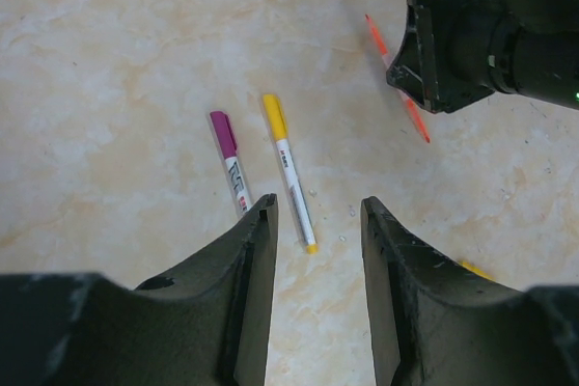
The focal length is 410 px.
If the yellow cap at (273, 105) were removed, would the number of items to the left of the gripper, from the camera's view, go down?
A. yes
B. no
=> A. yes
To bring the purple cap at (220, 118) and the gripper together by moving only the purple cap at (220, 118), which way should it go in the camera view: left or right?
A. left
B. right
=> B. right
